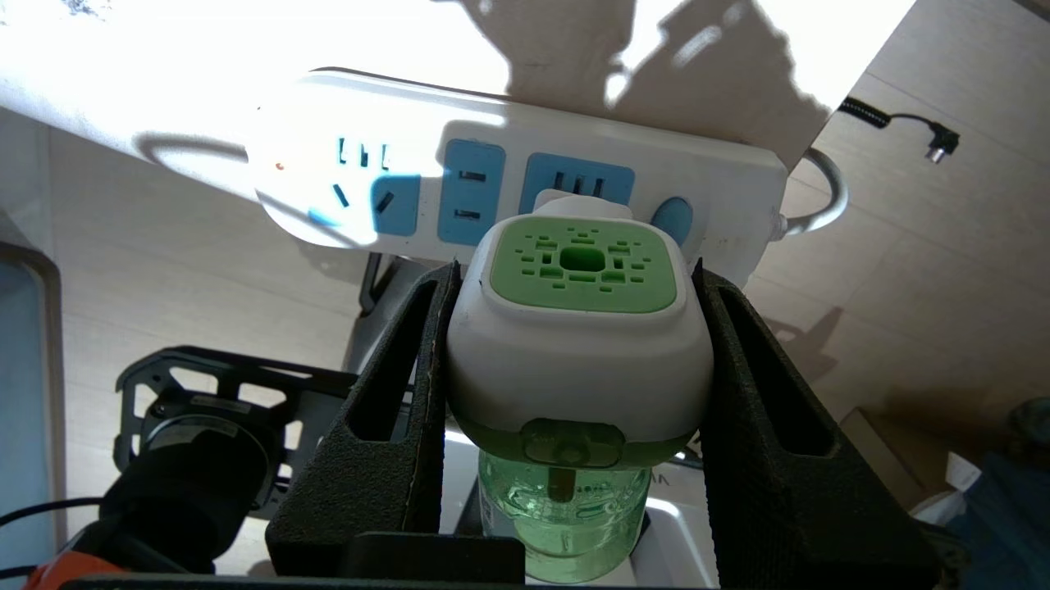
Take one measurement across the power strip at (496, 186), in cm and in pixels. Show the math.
Actual size ≈ 19.2 cm
Edge pixels: (247, 143), (769, 235)
Apparent size = sqrt((769 - 247)^2 + (235 - 143)^2) = 530 px
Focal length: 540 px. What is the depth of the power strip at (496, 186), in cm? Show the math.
Distance = focal length * actual size / apparent size = 540 * 19.2 / 530 = 19.6 cm
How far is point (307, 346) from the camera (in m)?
1.165
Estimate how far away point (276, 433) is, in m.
0.419
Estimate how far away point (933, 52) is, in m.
0.853
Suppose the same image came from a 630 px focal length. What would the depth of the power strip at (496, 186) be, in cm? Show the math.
Distance = focal length * actual size / apparent size = 630 * 19.2 / 530 = 22.8 cm
